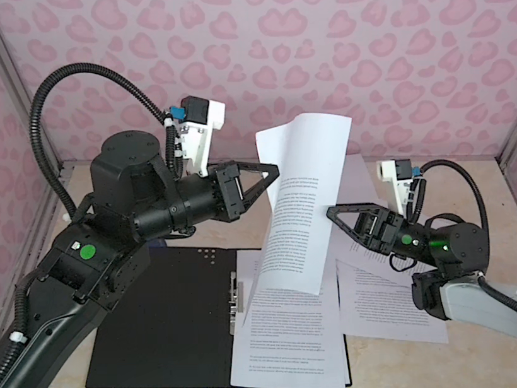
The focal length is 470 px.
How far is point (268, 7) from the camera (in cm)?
95.8
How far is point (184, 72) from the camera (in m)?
1.071
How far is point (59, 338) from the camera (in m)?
0.430
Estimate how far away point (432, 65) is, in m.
1.059
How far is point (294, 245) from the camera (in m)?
0.766
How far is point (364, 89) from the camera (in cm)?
110.9
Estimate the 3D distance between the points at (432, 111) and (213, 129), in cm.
79.4
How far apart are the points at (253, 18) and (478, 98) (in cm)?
57.0
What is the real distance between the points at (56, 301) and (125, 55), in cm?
73.2
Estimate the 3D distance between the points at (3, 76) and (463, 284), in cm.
99.6
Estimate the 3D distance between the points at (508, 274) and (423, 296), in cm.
42.3
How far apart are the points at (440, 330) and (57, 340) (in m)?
0.749
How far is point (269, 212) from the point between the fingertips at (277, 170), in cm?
5.5
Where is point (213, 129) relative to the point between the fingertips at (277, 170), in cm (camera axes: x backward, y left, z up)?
5.8, 7.6, 4.3
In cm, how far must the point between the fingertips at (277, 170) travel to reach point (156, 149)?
18.8
